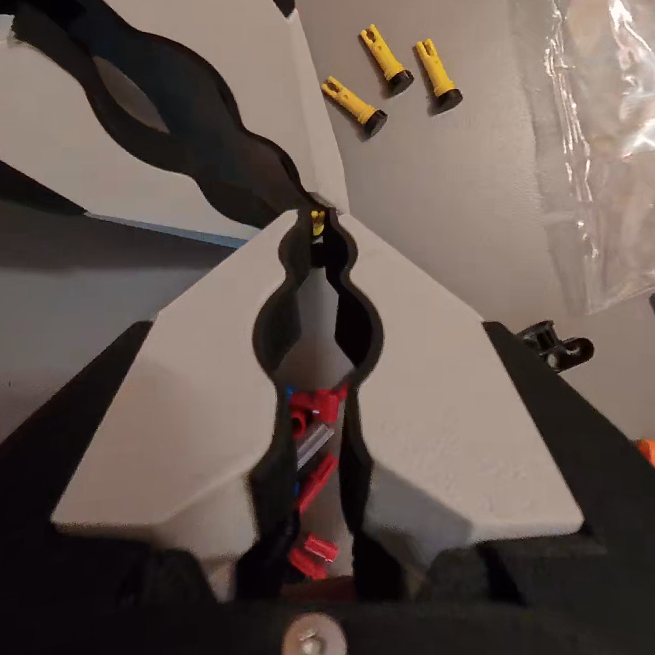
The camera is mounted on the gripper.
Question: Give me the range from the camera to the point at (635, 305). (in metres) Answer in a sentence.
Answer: The distance from the camera to the point at (635, 305) is 0.171 metres.

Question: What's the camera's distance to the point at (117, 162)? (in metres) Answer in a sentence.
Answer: The camera is separated from the point at (117, 162) by 0.116 metres.

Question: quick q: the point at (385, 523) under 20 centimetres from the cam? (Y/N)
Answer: Y

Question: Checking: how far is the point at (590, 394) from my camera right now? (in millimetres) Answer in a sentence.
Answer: The range from the camera to the point at (590, 394) is 174 millimetres.

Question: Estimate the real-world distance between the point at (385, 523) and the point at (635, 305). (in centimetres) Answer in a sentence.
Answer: The direct distance between the point at (385, 523) and the point at (635, 305) works out to 13.3 centimetres.

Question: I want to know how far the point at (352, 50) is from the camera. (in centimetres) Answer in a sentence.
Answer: The range from the camera to the point at (352, 50) is 16.2 centimetres.

